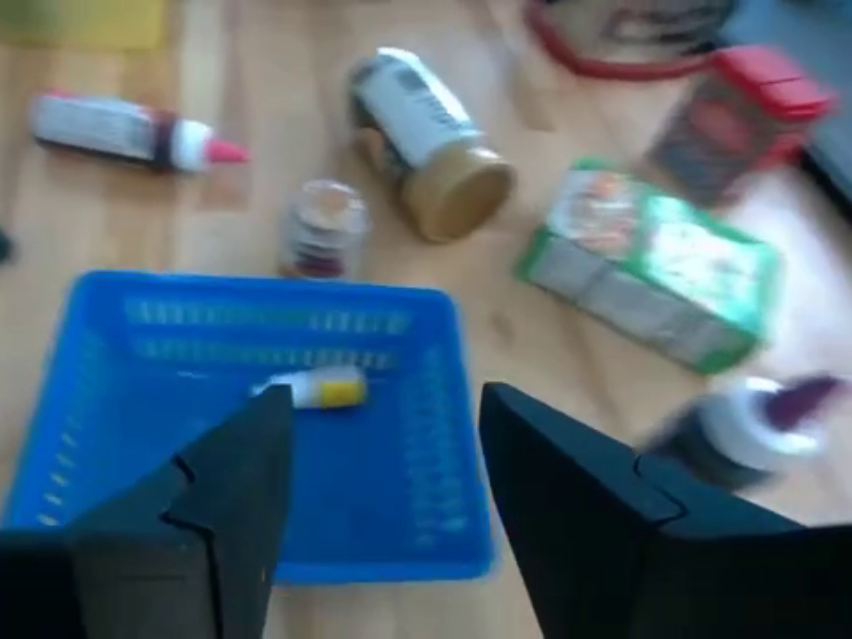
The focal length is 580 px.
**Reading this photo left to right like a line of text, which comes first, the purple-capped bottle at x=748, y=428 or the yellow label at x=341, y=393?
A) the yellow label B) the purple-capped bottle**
A) the yellow label

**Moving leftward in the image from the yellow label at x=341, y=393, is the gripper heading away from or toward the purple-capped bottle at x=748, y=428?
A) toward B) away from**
B) away from

